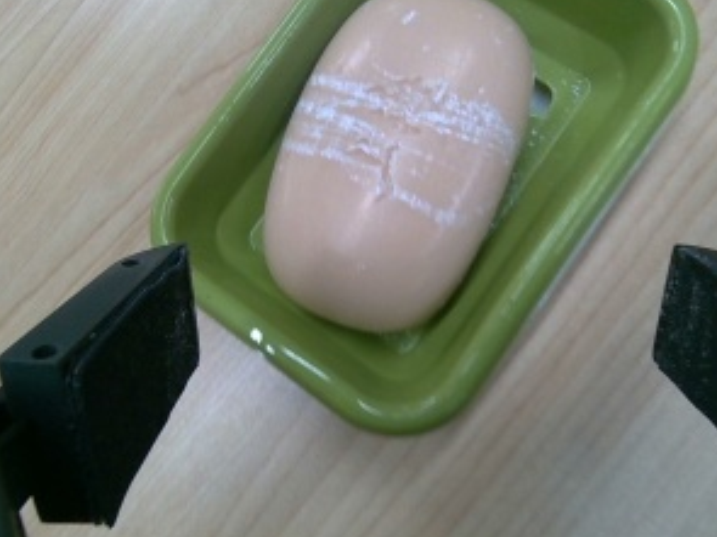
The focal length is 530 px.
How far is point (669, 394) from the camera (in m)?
0.14
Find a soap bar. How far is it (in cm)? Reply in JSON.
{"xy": [402, 142], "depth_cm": 12.9}
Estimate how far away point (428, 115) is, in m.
0.13
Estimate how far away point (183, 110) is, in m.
0.18
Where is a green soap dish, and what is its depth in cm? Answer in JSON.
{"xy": [606, 18], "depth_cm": 14.1}
